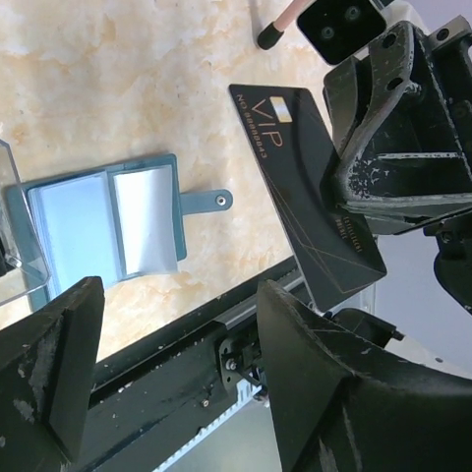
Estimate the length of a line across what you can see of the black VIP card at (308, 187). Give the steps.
Actual size ≈ 8.5 cm
Edges: (265, 87), (354, 294)
Size in pixels = √((354 - 265)² + (294 - 87)²) = 225 px
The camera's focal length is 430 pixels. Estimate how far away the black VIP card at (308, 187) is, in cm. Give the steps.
Depth = focal length · actual size / size in pixels = 430 · 8.5 / 225 = 16.2 cm
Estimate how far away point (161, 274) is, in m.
0.422
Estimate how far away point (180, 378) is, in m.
0.461
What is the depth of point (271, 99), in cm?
16.5
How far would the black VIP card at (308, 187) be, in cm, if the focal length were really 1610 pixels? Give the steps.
Depth = focal length · actual size / size in pixels = 1610 · 8.5 / 225 = 60.8 cm
